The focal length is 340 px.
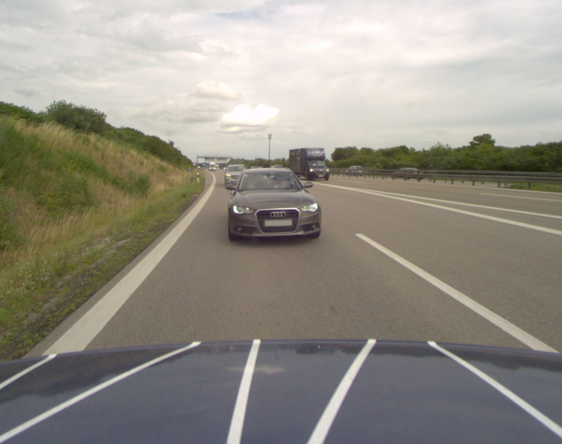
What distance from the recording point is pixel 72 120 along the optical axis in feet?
142

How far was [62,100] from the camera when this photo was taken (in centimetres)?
4417

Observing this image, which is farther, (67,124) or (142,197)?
(67,124)

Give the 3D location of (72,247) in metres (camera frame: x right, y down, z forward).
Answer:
(-4.82, 0.58, 7.66)

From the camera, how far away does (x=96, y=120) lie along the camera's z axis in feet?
153

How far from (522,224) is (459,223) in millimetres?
1397

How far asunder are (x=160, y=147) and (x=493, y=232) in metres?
56.1

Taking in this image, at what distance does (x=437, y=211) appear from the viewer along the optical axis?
457 inches

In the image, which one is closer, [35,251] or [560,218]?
[35,251]

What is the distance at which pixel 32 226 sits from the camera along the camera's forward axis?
9.27 meters

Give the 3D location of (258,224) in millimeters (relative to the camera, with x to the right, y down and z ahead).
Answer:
(-439, 31, 6301)

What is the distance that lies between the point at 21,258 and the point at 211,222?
4636mm

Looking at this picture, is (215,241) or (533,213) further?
(533,213)

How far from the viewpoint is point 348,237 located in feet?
25.6

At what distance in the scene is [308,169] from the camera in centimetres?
3538

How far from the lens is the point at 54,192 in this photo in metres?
12.3

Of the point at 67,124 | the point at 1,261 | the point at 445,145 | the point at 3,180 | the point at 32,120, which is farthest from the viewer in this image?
the point at 445,145

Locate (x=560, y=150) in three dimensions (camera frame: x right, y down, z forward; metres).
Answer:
(30.05, -7.98, 38.38)

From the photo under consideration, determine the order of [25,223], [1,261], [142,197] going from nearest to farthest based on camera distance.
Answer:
[1,261], [25,223], [142,197]

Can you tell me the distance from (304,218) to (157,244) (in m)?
3.25

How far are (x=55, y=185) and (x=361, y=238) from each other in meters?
10.3

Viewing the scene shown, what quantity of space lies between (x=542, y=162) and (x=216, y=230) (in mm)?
43174

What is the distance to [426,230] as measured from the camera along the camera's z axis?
335 inches
